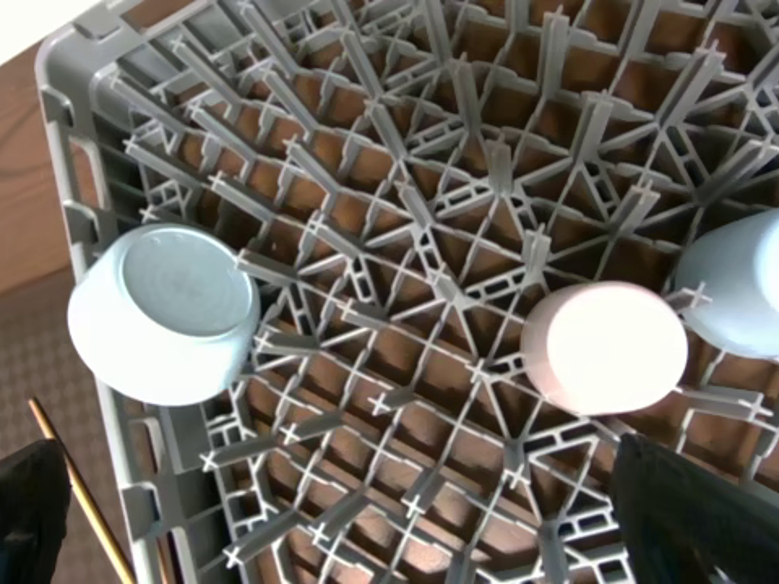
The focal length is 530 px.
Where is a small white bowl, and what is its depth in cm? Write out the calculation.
Pixel: (163, 307)
Edges: (112, 387), (223, 245)
Span in the image = √((223 - 112)² + (387 - 245)²) = 180 px
Physical span ≈ 10.8 cm
Distance = focal length × physical span / span in the image = 530 × 10.8 / 180 = 31.8 cm
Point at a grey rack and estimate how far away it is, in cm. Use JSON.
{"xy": [448, 156], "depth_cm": 37.0}
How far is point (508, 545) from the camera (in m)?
0.325
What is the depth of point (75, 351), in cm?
44.9
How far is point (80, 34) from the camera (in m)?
0.380
